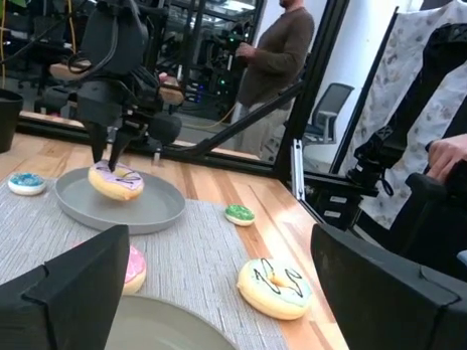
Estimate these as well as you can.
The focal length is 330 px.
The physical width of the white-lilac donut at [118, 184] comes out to 7.9 centimeters.
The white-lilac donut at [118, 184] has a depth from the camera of 45.4 centimeters.
